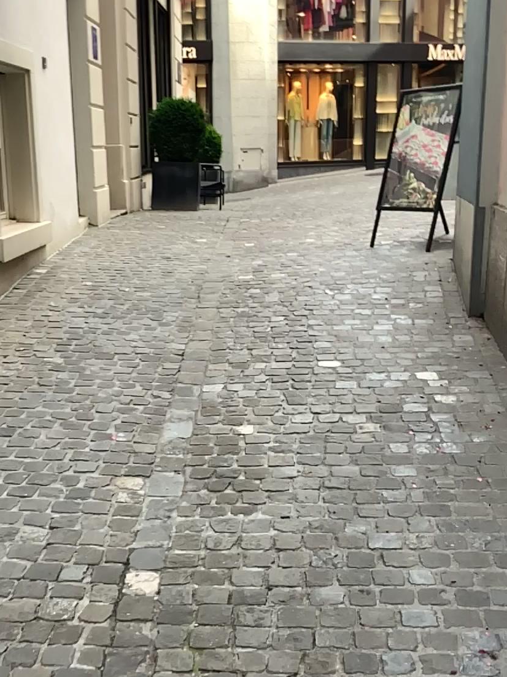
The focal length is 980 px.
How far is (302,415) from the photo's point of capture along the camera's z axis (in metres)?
4.03

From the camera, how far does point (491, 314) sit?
5.01 meters

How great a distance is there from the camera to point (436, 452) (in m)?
3.62

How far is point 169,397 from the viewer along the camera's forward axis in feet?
14.1

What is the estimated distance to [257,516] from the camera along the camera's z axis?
3.18 metres

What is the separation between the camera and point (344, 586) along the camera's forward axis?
2758mm

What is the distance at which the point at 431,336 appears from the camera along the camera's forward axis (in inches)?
197

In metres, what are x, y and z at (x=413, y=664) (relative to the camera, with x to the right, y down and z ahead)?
(0.39, 0.80, 2.40)

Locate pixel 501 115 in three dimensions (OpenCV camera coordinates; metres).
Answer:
(1.22, -1.09, 4.90)

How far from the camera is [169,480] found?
347 centimetres

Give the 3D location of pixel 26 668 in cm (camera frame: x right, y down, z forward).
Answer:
(-57, 83, 242)

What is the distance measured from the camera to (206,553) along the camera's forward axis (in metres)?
2.96
